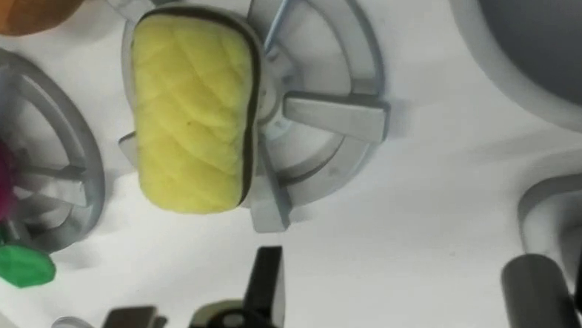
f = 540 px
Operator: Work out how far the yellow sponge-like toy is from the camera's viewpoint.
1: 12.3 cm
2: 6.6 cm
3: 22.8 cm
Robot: 3
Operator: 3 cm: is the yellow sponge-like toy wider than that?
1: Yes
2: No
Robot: 1
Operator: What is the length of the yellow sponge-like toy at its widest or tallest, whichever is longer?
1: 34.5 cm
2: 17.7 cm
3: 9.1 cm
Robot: 3
